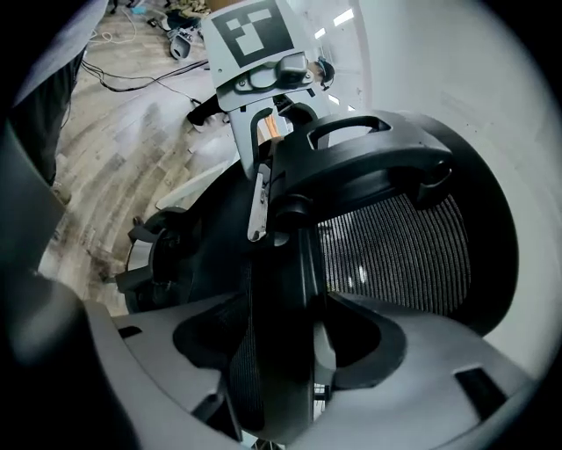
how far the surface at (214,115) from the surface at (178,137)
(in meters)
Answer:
approx. 1.19 metres
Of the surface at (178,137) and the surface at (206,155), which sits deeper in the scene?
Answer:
the surface at (206,155)
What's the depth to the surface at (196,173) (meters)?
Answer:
approx. 1.49 metres
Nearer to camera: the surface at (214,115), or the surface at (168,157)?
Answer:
the surface at (168,157)
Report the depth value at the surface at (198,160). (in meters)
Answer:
approx. 1.53 metres
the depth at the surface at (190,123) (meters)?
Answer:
approx. 1.38 metres
